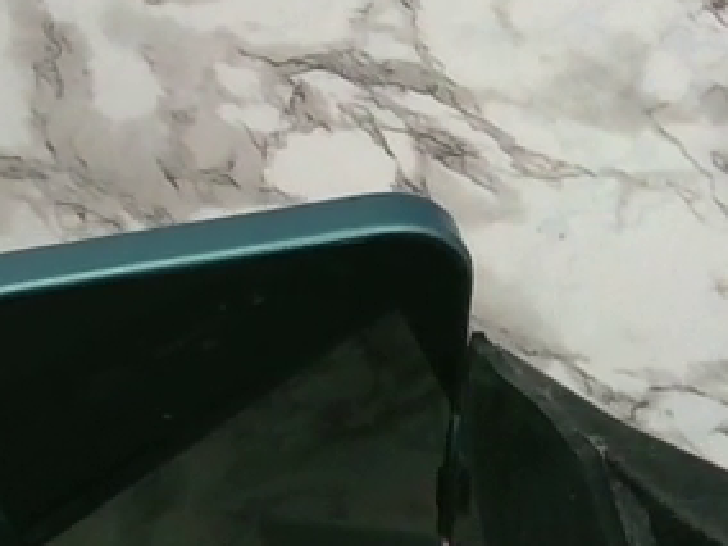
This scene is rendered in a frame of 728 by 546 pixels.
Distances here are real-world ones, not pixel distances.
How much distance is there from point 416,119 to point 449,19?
0.055m

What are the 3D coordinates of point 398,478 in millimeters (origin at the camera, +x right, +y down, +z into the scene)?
(5, 31, 157)

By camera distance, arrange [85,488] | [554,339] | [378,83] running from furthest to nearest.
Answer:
1. [378,83]
2. [554,339]
3. [85,488]

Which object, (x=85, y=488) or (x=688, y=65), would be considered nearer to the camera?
(x=85, y=488)

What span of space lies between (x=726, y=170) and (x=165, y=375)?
0.357 metres

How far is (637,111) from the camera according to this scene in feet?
1.456

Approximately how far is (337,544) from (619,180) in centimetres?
29.7

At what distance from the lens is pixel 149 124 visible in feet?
1.397

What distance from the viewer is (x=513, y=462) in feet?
0.415

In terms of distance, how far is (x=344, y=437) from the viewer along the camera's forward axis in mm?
147

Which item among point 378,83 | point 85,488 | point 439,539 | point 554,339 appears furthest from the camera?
point 378,83

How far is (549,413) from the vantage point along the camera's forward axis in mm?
115

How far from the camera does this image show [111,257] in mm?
117

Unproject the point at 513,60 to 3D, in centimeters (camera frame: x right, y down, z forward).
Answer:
(6.4, -9.3, 44.9)

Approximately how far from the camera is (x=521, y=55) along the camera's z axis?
45.1 cm

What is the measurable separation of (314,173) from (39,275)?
1.017 feet

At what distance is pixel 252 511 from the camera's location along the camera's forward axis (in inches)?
6.13

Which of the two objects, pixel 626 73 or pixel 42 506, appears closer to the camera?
pixel 42 506

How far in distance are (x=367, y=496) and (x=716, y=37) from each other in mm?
366

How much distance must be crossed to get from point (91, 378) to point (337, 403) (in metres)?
0.035

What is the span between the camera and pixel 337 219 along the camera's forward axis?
12.3 centimetres

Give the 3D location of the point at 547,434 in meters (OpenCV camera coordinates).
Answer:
(0.019, 0.017, 0.113)
